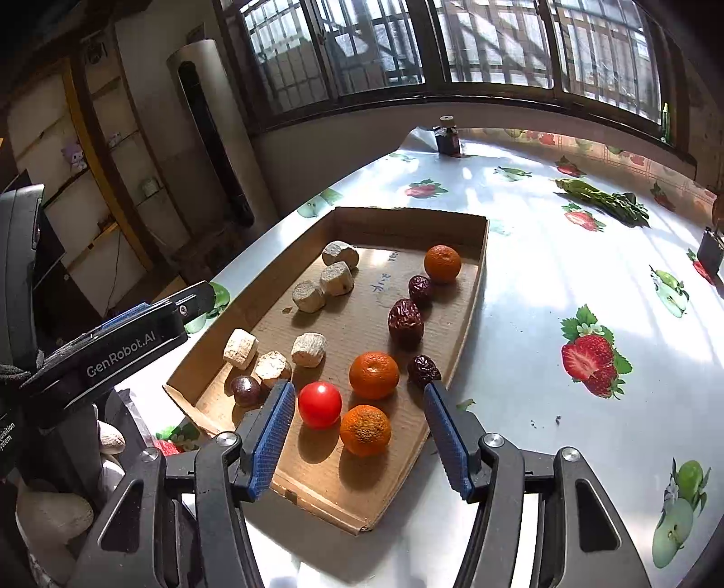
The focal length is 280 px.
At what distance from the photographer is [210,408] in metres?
0.210

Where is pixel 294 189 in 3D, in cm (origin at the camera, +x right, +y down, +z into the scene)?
(-45.6, -88.2, 182.5)

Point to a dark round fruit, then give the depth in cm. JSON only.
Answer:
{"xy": [245, 390], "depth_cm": 19.4}

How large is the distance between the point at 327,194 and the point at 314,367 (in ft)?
1.065

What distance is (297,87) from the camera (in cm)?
142.1

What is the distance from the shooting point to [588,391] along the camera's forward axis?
0.145 m

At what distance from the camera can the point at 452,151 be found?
1.805 feet

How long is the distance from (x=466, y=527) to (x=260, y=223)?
203.6cm

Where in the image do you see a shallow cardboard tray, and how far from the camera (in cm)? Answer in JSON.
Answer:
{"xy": [406, 221], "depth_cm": 30.9}

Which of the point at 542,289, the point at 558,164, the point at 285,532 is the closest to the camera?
the point at 285,532

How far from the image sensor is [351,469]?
156 millimetres

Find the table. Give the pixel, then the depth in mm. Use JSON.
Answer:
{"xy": [542, 281], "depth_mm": 229}

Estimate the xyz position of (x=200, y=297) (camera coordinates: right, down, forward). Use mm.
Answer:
(-93, -9, 145)

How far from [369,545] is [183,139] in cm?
207.8

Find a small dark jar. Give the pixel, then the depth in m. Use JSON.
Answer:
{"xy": [448, 135], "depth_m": 0.522}

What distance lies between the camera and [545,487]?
2.30 inches

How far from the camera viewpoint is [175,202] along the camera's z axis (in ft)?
4.826

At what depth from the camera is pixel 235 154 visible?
4.884 feet

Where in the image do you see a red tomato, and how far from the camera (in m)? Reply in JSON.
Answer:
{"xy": [318, 403], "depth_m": 0.166}

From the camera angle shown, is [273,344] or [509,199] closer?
[273,344]

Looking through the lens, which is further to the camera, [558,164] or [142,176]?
[142,176]

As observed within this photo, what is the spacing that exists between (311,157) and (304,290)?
1.630m
